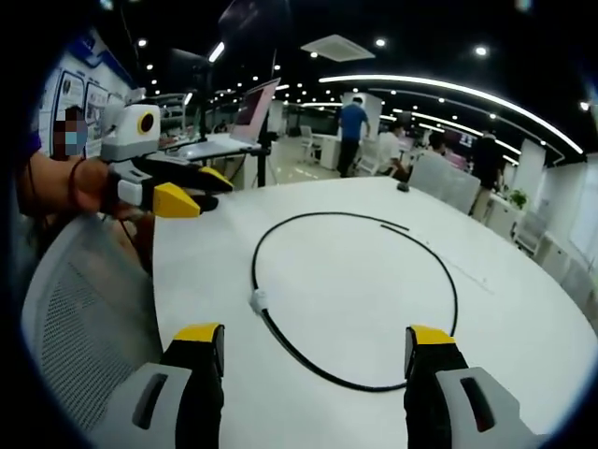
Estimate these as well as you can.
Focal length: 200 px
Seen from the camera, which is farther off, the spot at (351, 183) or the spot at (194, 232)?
The spot at (351, 183).
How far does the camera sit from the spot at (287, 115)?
Roughly 526.3 cm.
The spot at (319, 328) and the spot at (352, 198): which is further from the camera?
The spot at (352, 198).
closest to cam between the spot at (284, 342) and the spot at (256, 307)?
The spot at (284, 342).
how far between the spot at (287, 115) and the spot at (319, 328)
Roughly 626.9 cm.
